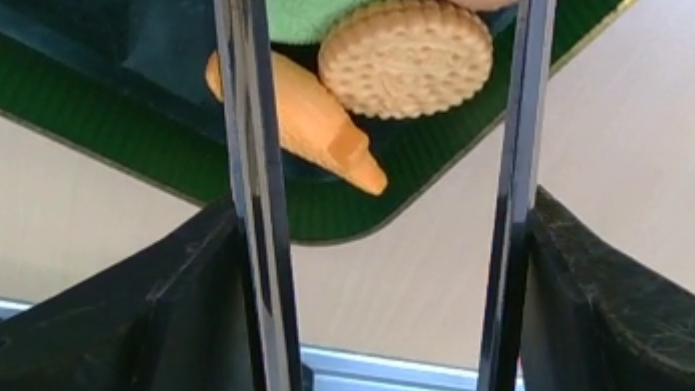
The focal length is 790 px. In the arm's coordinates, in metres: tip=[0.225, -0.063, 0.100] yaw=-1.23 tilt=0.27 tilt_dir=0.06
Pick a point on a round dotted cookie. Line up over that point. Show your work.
Round dotted cookie: pixel (405, 57)
Spot straight below the gripper: (379, 24)
Gap right in the image: about 0.006 m
Gap up in the image: about -0.012 m
Image right, in the arm's axes = (cos(yaw), sin(yaw)) = (cos(-1.23), sin(-1.23)) = (0.334, -0.942)
Image up, in the arm's axes = (-sin(yaw), cos(yaw)) = (0.942, 0.334)
Move = gap right * image right + gap up * image up = 0.006 * (0.334, -0.942) + (-0.012) * (0.942, 0.334) = (-0.009, -0.010) m
Target = tip + move = (0.225, -0.063) + (-0.009, -0.010) = (0.216, -0.073) m
Length of the move = sqrt((-0.009)^2 + (-0.010)^2) = 0.013 m
Lined up to begin with (within 0.02 m)? 0.013 < 0.02, so yes
